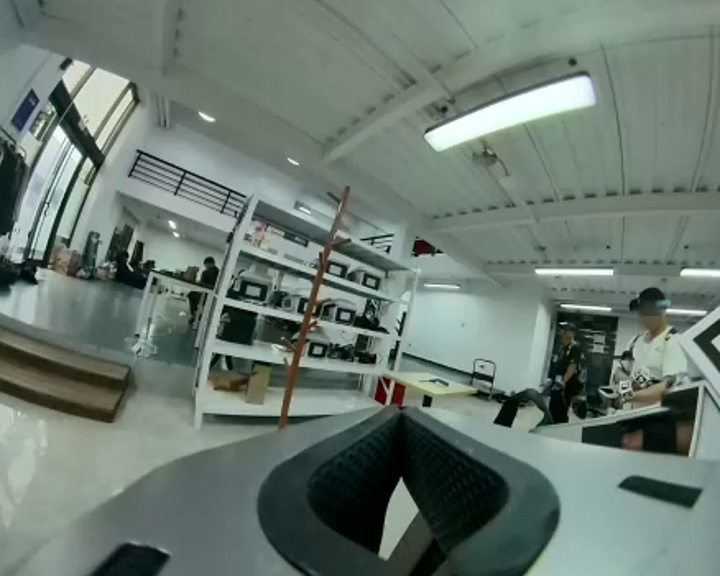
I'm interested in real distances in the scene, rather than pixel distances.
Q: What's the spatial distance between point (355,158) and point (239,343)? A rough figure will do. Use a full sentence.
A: A string stretched from point (355,158) to point (239,343) would measure 8 feet.
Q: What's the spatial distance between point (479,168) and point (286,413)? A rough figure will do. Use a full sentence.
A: A string stretched from point (479,168) to point (286,413) would measure 9 feet.
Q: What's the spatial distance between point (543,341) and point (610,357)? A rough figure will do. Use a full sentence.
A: A string stretched from point (543,341) to point (610,357) would measure 6 feet.
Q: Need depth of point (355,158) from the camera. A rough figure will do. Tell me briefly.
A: Looking through the camera, point (355,158) is about 9 feet away.
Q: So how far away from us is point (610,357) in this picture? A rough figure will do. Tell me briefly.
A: The camera sees point (610,357) at a depth of 14 feet.
